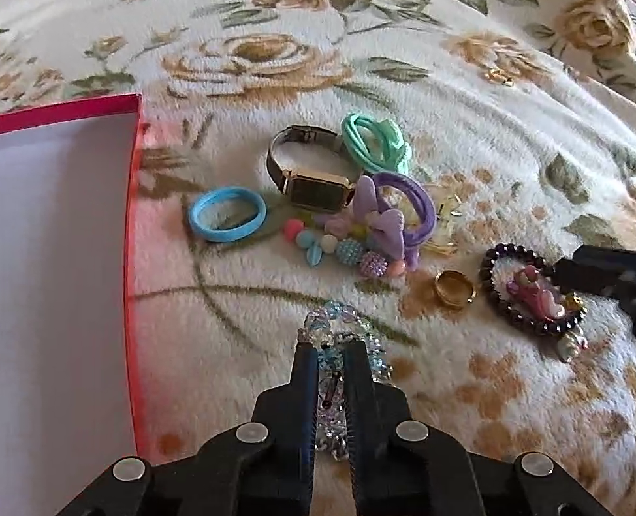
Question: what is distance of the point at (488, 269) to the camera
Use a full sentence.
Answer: The point at (488, 269) is at a depth of 21.2 cm.

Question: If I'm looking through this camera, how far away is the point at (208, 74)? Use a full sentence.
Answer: Measured from the camera, the point at (208, 74) is 27.5 cm away.

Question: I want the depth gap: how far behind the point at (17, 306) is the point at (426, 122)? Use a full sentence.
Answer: Compared with the point at (17, 306), the point at (426, 122) is farther from the lens by 11.2 cm.

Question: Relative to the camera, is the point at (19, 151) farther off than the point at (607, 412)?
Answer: Yes.

